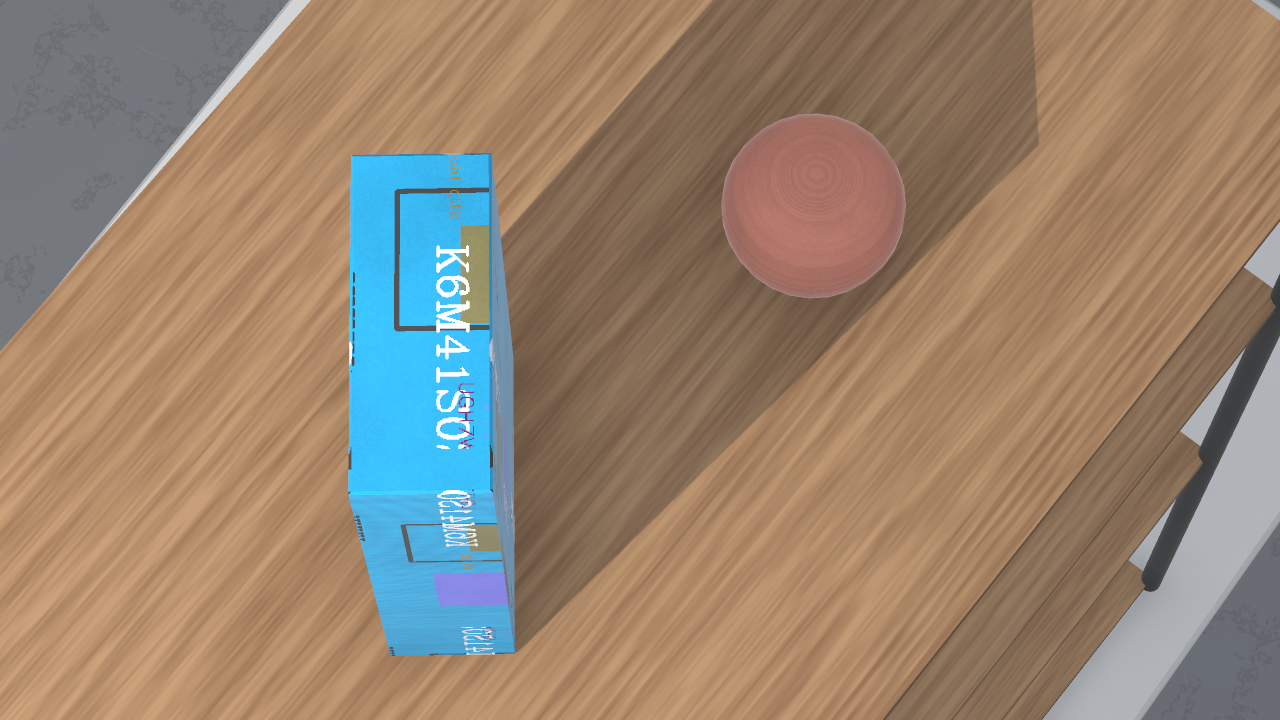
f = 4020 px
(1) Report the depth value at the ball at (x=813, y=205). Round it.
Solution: 1.2 m
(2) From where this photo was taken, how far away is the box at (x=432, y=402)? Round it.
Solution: 1.1 m
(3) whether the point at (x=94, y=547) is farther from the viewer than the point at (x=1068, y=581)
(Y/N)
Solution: N
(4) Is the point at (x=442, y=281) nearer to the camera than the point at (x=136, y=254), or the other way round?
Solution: the point at (x=442, y=281)
